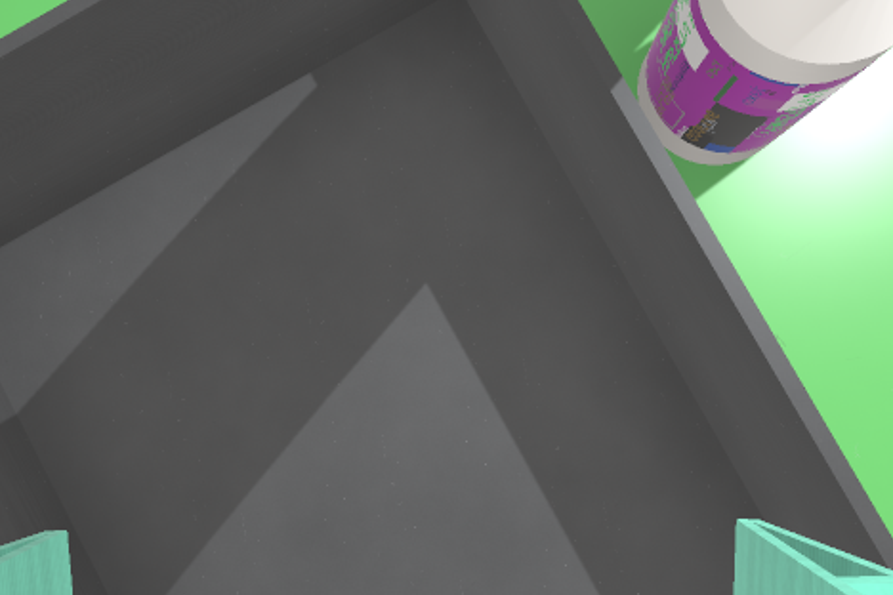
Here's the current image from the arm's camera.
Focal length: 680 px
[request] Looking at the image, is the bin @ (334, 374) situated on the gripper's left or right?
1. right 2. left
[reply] 2. left
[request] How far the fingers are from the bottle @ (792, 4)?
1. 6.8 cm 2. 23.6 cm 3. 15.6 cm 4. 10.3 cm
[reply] 3. 15.6 cm
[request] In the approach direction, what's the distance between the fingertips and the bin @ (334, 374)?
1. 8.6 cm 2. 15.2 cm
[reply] 2. 15.2 cm
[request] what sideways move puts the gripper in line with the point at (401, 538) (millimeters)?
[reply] 13 mm left
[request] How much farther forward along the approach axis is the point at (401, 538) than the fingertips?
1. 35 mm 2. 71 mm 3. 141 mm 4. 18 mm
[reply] 3. 141 mm
